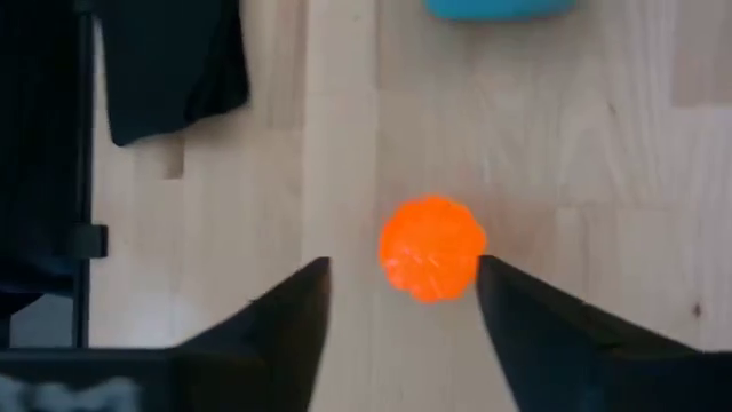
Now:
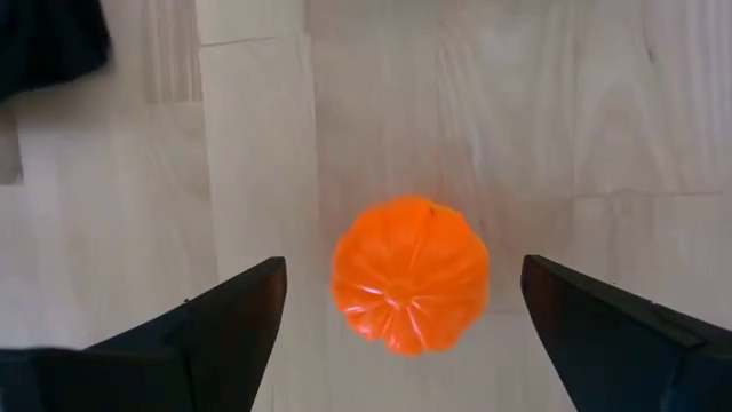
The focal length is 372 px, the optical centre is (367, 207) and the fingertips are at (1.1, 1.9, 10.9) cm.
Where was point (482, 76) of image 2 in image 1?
[494, 121]
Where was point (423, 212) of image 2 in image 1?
[443, 204]
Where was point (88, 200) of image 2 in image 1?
[222, 193]
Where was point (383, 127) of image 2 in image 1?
[424, 153]
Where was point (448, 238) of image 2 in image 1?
[458, 221]
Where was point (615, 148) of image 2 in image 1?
[587, 172]
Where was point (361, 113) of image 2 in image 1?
[410, 143]
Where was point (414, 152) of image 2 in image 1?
[444, 171]
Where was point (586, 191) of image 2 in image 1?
[565, 203]
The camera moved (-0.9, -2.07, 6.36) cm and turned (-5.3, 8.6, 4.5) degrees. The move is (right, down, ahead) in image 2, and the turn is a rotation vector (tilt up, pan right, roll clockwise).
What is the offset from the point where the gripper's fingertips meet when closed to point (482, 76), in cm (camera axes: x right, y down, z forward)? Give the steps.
Match in image 1: (494, 121)
Lens distortion: small
Corrected for the turn = (494, 121) rotated by (5.3, -8.6, -4.5) degrees = (429, 80)
Parallax in x = 429 - 482 = -53 px
Pixels from centre = 429 - 367 = 62 px
Depth = (focal length * move right - pixels from centre * move ahead) / parallax = (372 * (-0.9) - 62 * 6.36) / (-53) = (-334.8 - 394.32) / (-53) = -729.12 / (-53) = 13.8 cm
Right of the camera = (x - centre x) * depth / focal length = (482 - 367) * 13.8 / 372 = 4.3 cm
Down from the camera = (y - centre y) * depth / focal length = (76 - 207) * 13.8 / 372 = -4.9 cm
Offset = (right, down, depth) - fingertips = (4.3, -4.9, 13.8) - (1.1, 1.9, 10.9) = (3.2, -6.8, 2.9) cm
Would the fingertips close on that exact spot? no
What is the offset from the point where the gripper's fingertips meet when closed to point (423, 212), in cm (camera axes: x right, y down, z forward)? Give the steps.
Match in image 1: (443, 204)
Lens distortion: small
Corrected for the turn = (443, 204) rotated by (5.3, -8.6, -4.5) degrees = (385, 166)
Parallax in y = 166 - 212 = -46 px
Pixels from centre = 166 - 207 = -41 px
Depth = (focal length * move down - pixels from centre * move ahead) / parallax = (372 * (-2.07) - (-41) * 6.36) / (-46) = (-770.04 - (-260.76)) / (-46) = -509.28 / (-46) = 11.1 cm
Right of the camera = (x - centre x) * depth / focal length = (423 - 367) * 11.1 / 372 = 1.7 cm
Down from the camera = (y - centre y) * depth / focal length = (212 - 207) * 11.1 / 372 = 0.1 cm
Offset = (right, down, depth) - fingertips = (1.7, 0.1, 11.1) - (1.1, 1.9, 10.9) = (0.6, -1.8, 0.2) cm
Would the fingertips close on that exact spot? maybe
